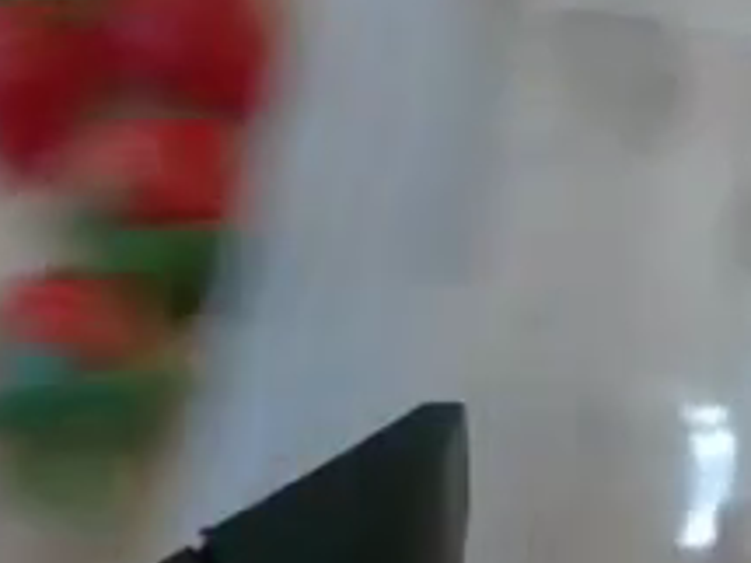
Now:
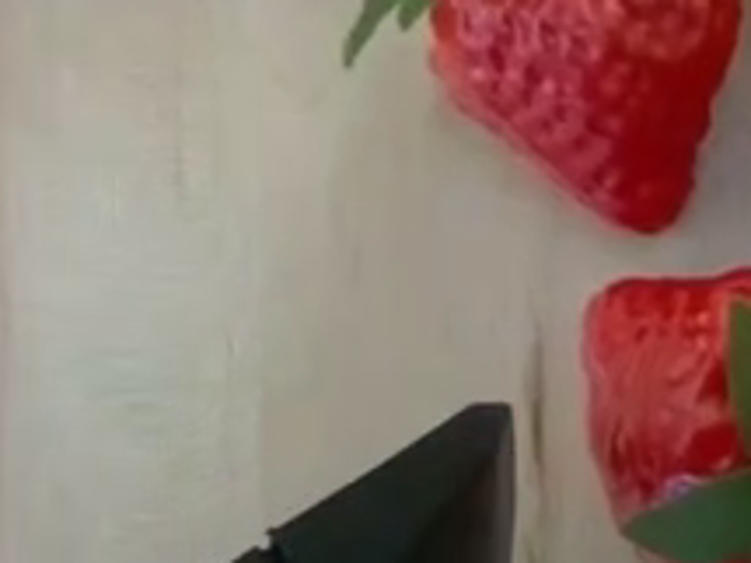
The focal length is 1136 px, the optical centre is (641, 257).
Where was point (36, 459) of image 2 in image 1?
out of view
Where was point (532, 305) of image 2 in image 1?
out of view
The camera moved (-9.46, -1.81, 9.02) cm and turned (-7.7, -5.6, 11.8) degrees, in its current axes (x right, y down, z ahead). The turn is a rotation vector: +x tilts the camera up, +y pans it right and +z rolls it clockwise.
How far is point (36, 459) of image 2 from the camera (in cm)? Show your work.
Match in image 1: out of view, so can't triangulate
Depth ≈ 12.8 cm
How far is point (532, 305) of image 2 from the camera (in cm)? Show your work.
Match in image 1: out of view, so can't triangulate
Depth ≈ 12.8 cm
